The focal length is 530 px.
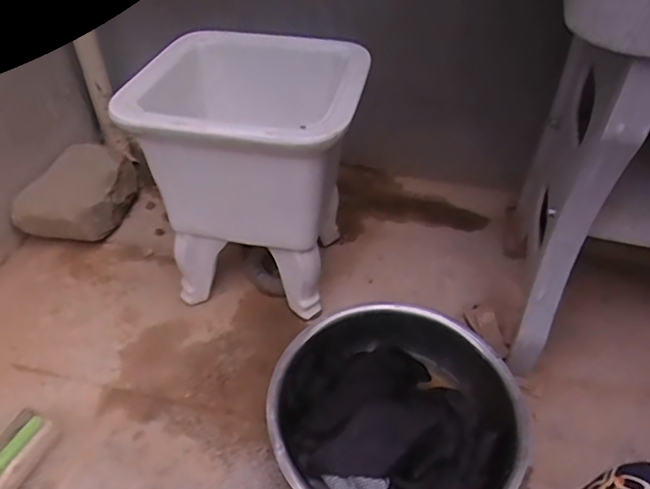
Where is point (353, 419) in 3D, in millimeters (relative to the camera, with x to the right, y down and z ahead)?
(36, 225, 683)

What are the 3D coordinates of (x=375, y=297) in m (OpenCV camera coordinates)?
(0.093, 0.098, 0.987)

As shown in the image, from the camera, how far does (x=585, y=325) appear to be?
2.926 feet

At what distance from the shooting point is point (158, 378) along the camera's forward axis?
0.859m

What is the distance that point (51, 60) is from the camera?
3.574 ft

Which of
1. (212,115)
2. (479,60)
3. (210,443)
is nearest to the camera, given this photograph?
(210,443)

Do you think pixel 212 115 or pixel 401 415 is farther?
pixel 212 115

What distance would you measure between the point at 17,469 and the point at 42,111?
2.308 ft

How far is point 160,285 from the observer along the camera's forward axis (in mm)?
985

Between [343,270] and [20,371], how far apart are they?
58.2 centimetres

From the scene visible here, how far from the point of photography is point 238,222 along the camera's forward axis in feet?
2.732

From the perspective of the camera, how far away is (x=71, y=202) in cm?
100.5

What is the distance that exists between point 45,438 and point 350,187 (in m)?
0.760

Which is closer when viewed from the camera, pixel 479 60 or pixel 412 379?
pixel 412 379

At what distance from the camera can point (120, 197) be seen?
1.090 meters

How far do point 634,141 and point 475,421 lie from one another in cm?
43.4

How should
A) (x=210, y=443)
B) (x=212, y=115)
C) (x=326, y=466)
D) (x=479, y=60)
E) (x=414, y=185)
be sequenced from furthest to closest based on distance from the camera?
1. (x=414, y=185)
2. (x=479, y=60)
3. (x=212, y=115)
4. (x=210, y=443)
5. (x=326, y=466)

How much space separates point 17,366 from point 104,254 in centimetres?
25.8

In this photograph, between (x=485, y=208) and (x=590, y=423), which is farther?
(x=485, y=208)

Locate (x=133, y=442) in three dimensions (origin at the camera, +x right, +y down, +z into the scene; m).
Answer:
(-0.287, 0.295, 0.795)

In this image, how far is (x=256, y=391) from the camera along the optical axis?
0.846m

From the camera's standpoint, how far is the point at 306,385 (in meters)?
0.740

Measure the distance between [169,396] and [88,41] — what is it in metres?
0.773
